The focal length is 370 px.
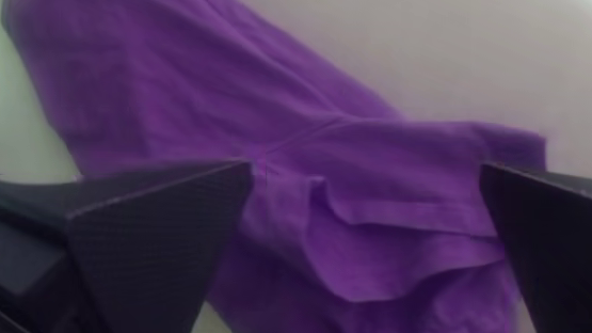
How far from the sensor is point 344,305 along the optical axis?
180mm

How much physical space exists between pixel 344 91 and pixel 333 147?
45 millimetres

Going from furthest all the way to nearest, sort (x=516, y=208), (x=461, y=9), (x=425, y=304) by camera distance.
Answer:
(x=461, y=9)
(x=425, y=304)
(x=516, y=208)

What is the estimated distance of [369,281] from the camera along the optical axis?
17.7 cm

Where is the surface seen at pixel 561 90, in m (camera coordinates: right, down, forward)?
(0.182, -0.045, 0.202)

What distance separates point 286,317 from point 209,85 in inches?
5.80

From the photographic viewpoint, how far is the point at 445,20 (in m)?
0.221

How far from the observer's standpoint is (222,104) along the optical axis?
0.226 m

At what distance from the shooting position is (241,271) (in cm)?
20.6

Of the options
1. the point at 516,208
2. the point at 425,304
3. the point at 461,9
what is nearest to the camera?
the point at 516,208

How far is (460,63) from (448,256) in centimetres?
13.1

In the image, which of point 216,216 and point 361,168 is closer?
point 216,216

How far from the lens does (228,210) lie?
10.1cm

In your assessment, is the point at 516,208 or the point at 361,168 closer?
the point at 516,208

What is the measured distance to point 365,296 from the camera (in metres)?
0.172

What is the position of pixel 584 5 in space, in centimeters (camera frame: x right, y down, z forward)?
(22.0, -11.4, 19.7)

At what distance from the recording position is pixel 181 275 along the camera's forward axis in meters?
0.081

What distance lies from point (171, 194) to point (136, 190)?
0.39 inches

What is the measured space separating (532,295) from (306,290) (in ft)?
0.428

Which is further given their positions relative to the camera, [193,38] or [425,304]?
[193,38]

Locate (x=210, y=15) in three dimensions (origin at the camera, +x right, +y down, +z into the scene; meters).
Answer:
(-0.061, -0.098, 0.228)

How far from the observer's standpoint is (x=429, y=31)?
0.734 feet

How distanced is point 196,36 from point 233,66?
0.116ft
